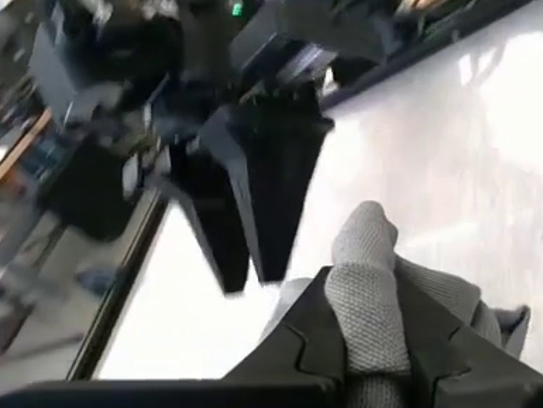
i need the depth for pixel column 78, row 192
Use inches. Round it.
140
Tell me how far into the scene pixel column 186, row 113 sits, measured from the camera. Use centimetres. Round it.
21
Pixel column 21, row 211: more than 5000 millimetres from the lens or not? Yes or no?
No
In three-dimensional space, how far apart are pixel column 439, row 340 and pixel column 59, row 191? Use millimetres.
3743
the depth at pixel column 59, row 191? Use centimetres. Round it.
347
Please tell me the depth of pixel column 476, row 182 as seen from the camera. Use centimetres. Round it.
29
